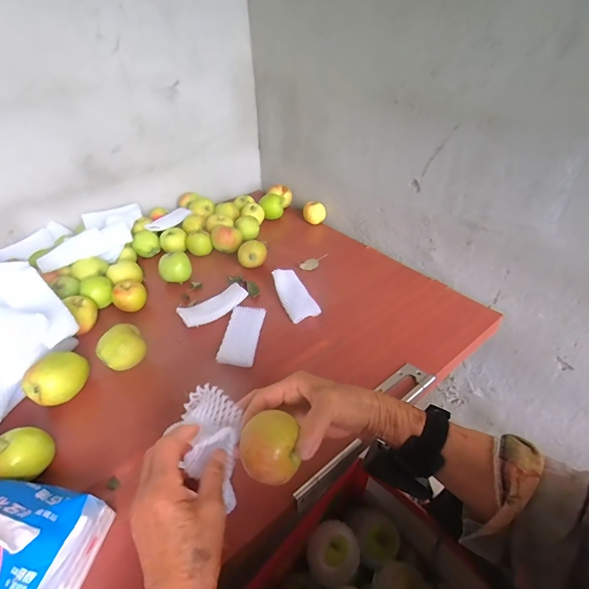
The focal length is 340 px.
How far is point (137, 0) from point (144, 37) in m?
0.06

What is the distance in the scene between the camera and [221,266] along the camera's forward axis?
2.410 feet

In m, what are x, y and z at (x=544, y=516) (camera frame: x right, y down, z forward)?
(0.200, 0.178, 0.274)

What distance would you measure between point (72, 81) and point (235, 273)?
49.6 centimetres

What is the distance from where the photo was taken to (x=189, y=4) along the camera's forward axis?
2.455 feet

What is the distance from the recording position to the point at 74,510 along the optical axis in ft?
1.07

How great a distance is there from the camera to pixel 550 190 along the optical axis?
0.48 metres

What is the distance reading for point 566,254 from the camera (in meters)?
0.49

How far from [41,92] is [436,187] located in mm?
770

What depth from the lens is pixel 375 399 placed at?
0.34 m

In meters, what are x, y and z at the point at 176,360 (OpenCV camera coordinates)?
(-0.185, 0.104, 0.537)

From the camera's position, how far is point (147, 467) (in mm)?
281

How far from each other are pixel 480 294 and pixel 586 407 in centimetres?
24.2

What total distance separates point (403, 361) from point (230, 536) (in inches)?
13.36

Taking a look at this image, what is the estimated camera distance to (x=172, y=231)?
0.76 m

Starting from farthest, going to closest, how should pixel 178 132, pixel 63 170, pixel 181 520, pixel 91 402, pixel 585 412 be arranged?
pixel 178 132, pixel 63 170, pixel 585 412, pixel 91 402, pixel 181 520

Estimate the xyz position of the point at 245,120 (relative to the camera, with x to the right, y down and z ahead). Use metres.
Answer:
(-0.131, -0.463, 0.911)

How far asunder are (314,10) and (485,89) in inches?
16.21

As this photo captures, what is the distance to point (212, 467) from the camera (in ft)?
0.96

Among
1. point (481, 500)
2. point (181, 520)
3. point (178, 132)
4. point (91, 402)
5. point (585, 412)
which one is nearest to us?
point (181, 520)

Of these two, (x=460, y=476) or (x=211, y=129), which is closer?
(x=460, y=476)

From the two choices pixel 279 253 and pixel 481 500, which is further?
pixel 279 253

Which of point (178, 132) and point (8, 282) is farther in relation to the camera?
point (178, 132)
